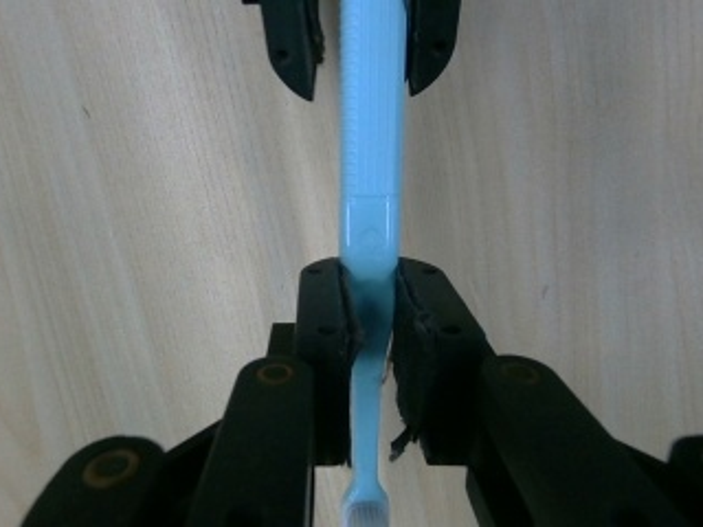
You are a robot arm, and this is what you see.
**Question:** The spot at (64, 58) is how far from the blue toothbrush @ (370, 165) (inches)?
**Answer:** 4.4 inches

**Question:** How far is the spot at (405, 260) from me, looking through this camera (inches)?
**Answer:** 3.7 inches

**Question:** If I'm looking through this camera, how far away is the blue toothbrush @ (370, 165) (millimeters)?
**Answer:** 83 millimeters

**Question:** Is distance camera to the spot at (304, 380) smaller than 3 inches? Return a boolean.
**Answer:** true

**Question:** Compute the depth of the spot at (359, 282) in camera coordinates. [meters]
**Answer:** 0.089 meters

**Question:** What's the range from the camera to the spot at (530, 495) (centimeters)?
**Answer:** 5.3 centimeters

